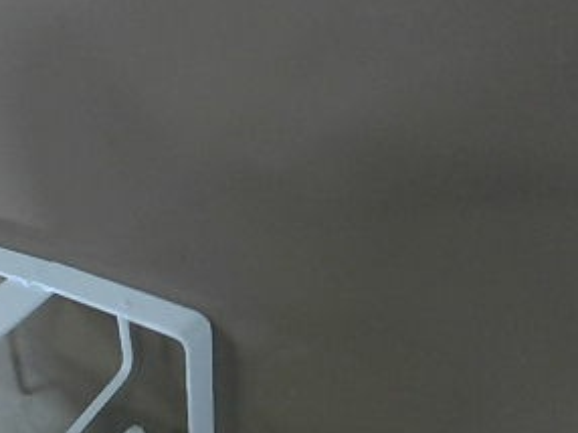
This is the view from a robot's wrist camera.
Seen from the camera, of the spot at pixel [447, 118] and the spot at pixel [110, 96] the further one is the spot at pixel [110, 96].
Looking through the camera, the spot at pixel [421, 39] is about 23cm away.
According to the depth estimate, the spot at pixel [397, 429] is 29cm from the camera.
